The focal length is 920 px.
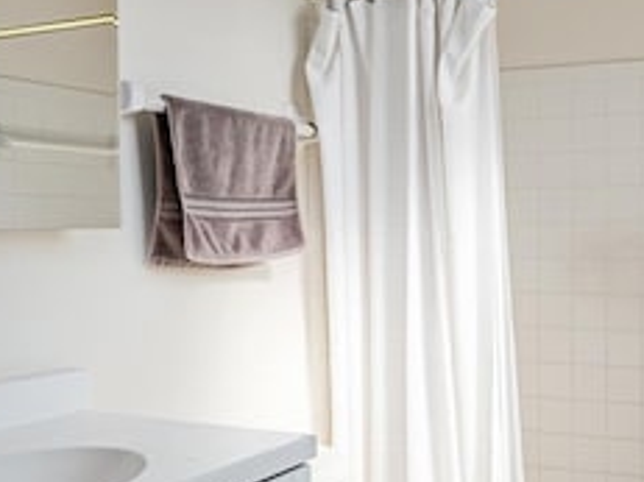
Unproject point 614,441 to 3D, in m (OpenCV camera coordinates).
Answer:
(0.86, 0.59, 2.60)

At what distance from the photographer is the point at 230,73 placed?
2.04 metres

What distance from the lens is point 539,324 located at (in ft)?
8.91

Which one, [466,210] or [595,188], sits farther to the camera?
[595,188]

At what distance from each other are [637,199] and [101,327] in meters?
1.54

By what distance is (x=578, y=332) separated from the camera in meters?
2.65

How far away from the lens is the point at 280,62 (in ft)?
7.19

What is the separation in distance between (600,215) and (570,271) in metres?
0.19

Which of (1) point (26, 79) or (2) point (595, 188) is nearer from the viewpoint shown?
(1) point (26, 79)

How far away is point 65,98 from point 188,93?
0.30m

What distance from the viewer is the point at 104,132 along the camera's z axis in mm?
1732

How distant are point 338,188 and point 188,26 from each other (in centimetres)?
51

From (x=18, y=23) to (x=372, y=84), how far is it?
84 centimetres

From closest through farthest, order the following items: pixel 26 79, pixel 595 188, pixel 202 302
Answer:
pixel 26 79 → pixel 202 302 → pixel 595 188

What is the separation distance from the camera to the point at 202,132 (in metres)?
1.85

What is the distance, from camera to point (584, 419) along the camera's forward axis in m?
2.64

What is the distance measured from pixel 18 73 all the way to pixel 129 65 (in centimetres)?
23

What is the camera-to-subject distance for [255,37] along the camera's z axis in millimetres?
2110

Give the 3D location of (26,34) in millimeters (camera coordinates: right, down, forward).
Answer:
(-466, -336, 1621)

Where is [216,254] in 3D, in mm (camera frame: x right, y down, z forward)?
(-194, 27, 1854)

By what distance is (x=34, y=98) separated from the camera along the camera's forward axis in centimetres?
164

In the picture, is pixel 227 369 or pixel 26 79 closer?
pixel 26 79

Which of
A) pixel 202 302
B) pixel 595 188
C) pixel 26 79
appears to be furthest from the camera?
pixel 595 188
